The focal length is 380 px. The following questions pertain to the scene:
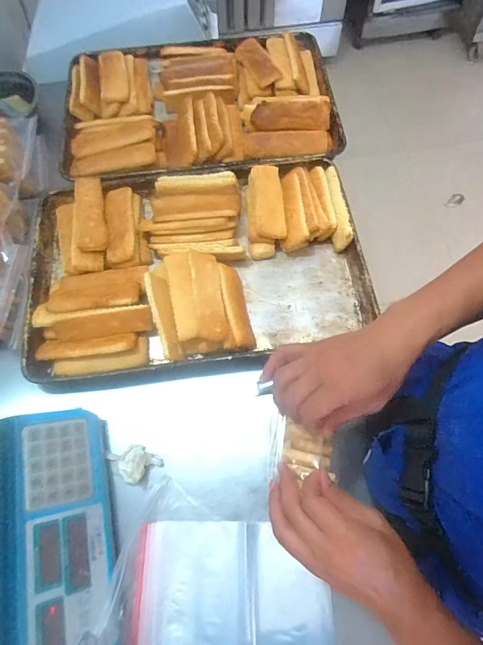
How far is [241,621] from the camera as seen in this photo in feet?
1.683

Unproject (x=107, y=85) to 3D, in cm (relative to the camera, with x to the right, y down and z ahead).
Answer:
(-31.5, -55.9, 88.5)

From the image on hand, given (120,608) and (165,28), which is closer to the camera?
(120,608)

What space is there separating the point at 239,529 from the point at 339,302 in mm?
409

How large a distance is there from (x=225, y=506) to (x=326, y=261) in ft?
1.529

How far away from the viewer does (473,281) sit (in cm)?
38.8

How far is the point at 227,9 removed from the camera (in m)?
1.900

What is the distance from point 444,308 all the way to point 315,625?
45.9 centimetres

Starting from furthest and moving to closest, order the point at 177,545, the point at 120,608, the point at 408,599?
the point at 177,545
the point at 120,608
the point at 408,599

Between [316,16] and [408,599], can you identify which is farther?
[316,16]

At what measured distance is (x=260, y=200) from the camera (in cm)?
71.7

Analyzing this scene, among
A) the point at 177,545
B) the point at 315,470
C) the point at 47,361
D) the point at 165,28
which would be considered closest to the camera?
the point at 315,470

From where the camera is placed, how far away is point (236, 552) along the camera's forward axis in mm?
549

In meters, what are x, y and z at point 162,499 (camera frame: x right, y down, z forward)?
(-0.121, 0.270, 0.574)

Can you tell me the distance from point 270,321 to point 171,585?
0.430 metres

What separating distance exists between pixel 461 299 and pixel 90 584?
0.576 m

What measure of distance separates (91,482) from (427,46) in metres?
2.692

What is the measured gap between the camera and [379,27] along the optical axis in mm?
2075

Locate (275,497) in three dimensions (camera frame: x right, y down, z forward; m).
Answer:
(0.035, 0.185, 0.397)

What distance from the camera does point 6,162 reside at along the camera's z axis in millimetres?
717

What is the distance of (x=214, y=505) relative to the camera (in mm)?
574

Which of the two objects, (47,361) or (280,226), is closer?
(47,361)

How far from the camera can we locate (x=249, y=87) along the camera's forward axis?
89.3 centimetres
